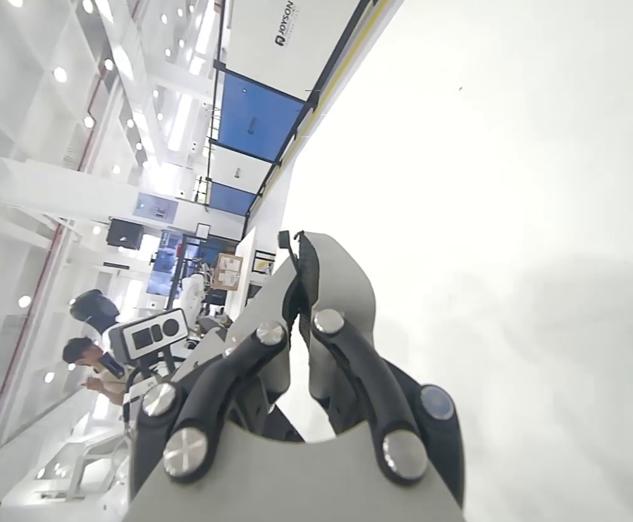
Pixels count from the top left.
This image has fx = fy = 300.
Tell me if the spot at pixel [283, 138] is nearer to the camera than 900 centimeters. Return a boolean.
True
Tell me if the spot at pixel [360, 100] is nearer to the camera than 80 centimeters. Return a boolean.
True
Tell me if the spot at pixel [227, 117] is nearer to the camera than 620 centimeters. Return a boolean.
True
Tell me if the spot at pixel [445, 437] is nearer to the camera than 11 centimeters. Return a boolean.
True
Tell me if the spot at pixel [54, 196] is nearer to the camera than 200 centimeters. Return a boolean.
False
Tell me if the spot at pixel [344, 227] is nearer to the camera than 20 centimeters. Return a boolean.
False
